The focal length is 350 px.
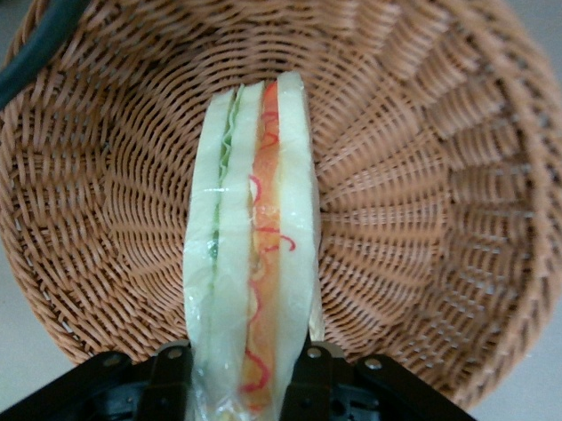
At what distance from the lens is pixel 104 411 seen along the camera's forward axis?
0.334 feet

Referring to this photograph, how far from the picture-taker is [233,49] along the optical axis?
190 mm

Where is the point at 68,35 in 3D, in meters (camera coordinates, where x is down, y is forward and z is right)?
(-0.084, 0.167, -0.102)

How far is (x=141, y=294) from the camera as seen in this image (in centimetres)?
24.6

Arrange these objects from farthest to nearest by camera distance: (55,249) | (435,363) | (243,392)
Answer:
(55,249)
(435,363)
(243,392)

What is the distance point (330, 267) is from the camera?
208mm

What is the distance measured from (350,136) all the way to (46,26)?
15.4 cm

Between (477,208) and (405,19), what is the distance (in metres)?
0.098

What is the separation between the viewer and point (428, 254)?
19.9cm

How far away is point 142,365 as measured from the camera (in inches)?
4.40

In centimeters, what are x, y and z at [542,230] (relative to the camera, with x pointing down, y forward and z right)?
(0.8, 14.3, 11.0)

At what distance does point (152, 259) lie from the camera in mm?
233

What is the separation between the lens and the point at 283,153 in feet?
0.490

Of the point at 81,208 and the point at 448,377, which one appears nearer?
the point at 448,377

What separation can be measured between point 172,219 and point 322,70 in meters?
0.128

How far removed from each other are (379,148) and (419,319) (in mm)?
107

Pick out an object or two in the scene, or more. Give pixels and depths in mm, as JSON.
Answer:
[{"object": "sandwich", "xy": [252, 255], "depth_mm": 131}]

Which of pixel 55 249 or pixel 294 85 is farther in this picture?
pixel 55 249
